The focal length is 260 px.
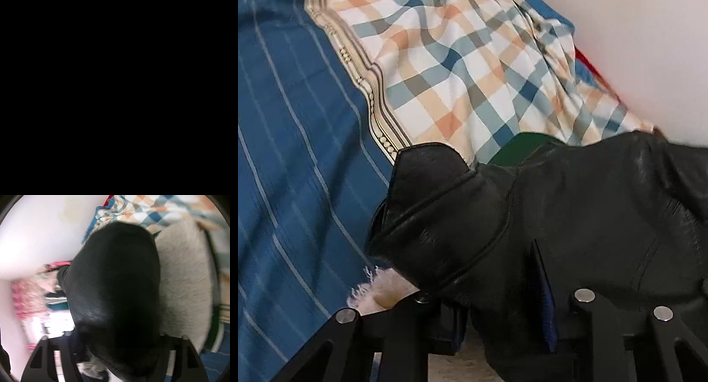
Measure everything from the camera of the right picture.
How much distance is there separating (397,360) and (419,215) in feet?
0.130

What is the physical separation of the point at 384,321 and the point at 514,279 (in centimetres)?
4.8

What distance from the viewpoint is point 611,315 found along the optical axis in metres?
0.061

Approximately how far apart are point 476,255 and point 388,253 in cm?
2.7

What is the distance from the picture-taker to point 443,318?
0.072 meters

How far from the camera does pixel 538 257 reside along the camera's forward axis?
0.094 meters

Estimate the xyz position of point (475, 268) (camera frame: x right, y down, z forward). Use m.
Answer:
(0.000, 0.024, 0.080)

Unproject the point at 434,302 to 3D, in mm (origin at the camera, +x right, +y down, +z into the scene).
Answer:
(-12, 34, 76)

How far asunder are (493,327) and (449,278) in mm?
31

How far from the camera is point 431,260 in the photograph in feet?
0.248

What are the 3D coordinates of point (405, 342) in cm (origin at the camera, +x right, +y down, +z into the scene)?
(-1.8, 3.8, 5.7)

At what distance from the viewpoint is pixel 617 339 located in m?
0.052

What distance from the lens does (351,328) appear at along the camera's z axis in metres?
0.060

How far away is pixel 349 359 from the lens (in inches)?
2.04

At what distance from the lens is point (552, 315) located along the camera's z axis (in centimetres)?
6.8

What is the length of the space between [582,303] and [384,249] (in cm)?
5.9

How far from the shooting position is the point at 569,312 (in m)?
0.068
